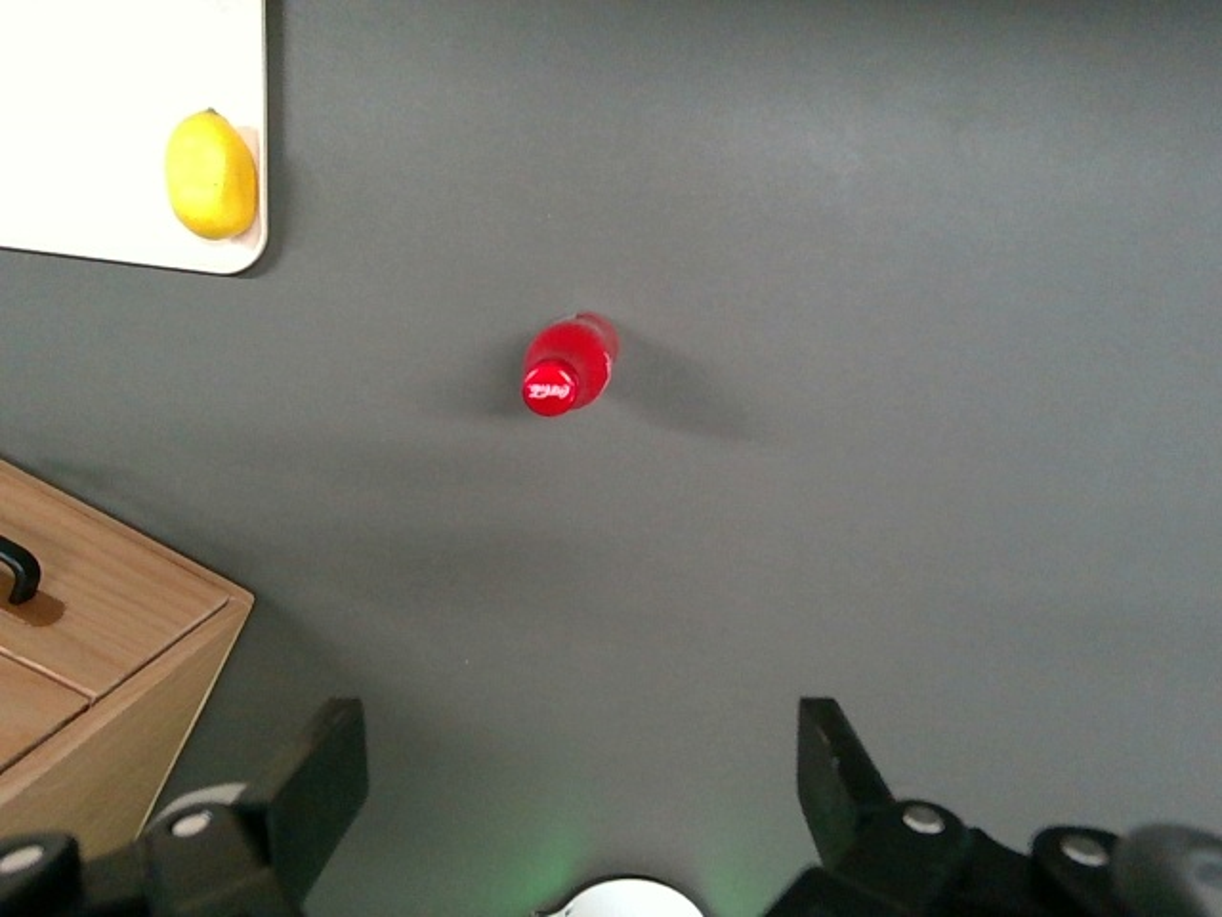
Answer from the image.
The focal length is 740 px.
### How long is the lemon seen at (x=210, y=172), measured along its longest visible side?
0.082 m.

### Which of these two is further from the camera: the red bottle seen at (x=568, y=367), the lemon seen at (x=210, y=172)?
The lemon.

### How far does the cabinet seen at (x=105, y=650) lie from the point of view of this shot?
0.480 m.

